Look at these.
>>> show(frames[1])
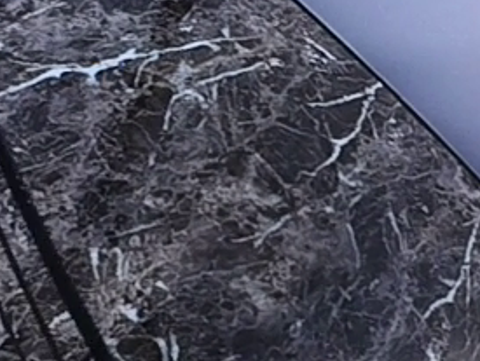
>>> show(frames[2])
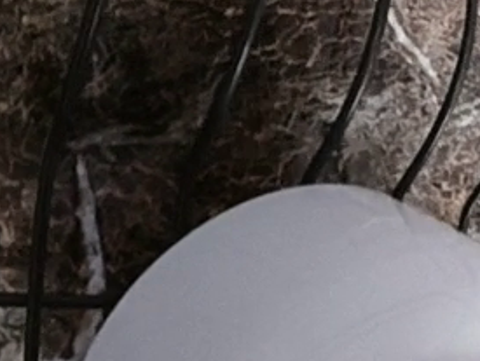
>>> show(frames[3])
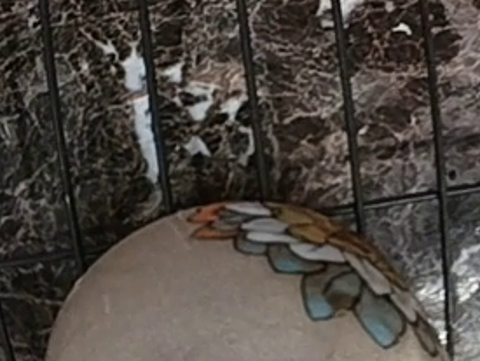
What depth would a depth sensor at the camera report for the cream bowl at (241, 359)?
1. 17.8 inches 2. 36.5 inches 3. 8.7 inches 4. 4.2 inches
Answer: 4
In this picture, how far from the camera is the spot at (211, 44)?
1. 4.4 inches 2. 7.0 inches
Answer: 2
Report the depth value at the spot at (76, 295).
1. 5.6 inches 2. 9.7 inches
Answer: 1
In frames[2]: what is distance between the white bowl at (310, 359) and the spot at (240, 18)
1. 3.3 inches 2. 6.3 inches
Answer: 1
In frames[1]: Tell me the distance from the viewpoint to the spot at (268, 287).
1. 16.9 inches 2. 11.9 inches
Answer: 1
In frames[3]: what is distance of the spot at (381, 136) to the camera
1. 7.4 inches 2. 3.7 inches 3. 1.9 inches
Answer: 1
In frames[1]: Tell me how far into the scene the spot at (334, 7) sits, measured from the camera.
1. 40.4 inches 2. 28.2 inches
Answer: 2
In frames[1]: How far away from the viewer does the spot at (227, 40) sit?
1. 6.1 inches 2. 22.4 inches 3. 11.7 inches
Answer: 2
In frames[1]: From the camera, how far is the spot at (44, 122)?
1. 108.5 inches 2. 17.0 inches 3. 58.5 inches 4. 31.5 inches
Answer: 2
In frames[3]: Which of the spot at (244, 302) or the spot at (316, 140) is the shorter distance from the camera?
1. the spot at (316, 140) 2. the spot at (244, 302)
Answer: 2
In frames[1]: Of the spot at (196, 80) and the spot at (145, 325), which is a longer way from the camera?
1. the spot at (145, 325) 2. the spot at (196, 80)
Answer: 2
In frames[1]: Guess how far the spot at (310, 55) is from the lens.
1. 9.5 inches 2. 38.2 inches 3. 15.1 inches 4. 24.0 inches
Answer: 4
